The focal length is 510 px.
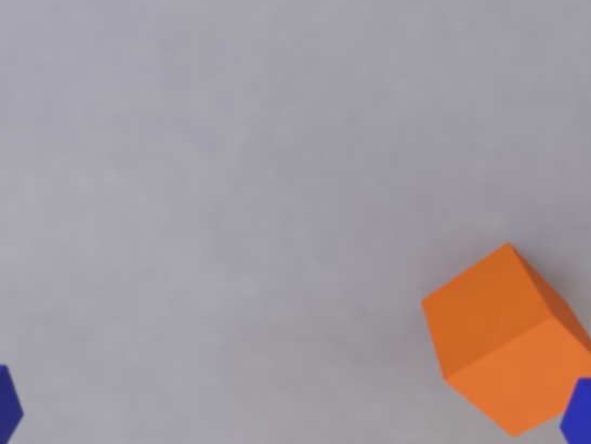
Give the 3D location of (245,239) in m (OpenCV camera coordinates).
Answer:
(-0.015, 0.005, 0.154)

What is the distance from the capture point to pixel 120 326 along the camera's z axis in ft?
0.569

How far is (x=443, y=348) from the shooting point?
144 millimetres

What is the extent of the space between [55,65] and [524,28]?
4.55 inches

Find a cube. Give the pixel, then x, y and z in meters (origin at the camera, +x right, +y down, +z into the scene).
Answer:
(510, 341), at (0.054, 0.030, 0.129)

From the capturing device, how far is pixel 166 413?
0.644 feet

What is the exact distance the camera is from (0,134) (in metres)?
0.138

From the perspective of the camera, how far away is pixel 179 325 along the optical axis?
0.173 metres

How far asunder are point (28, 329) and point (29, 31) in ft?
0.337

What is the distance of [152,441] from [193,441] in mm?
17

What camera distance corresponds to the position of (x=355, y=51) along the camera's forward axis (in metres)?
0.124

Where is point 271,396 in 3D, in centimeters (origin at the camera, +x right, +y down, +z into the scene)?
(-0.9, 6.5, 19.0)

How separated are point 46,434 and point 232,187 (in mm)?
140

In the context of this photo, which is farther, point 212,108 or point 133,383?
point 133,383

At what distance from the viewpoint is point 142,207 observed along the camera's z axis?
149 millimetres

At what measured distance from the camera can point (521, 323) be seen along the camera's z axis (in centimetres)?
13.0

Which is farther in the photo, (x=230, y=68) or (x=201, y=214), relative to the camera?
(x=201, y=214)

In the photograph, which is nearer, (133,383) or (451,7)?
(451,7)
